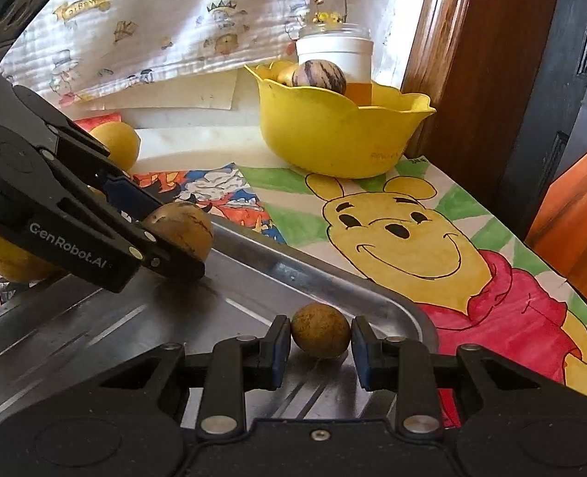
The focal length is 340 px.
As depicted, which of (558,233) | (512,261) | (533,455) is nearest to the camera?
(533,455)

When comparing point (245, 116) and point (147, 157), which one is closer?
point (147, 157)

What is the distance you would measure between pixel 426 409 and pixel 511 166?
0.612 meters

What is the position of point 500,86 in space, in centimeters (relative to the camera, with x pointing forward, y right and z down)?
(42.5, 31.5, -23.8)

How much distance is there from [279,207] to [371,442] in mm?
255

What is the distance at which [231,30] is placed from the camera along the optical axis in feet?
1.201

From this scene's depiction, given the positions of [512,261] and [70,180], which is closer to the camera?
[70,180]

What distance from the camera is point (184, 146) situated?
1.300 feet

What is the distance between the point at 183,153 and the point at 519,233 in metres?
0.562

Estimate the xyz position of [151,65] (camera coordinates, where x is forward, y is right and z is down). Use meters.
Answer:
(0.363, -0.179, -0.212)

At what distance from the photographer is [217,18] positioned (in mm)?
349

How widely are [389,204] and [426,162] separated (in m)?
0.131

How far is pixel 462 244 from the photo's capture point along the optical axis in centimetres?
29.8

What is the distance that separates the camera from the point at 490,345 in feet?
0.646

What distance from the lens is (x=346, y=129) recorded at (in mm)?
304

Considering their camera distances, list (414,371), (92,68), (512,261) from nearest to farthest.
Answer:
(414,371) → (512,261) → (92,68)

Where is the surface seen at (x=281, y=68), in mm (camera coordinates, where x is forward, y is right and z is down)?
(407, -18, -218)

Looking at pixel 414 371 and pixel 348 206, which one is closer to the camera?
pixel 414 371

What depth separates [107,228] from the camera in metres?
0.118

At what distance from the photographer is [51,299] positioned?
16.6 cm

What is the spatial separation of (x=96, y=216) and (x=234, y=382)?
0.285 ft

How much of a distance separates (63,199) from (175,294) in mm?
105

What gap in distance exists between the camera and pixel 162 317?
18.2 cm
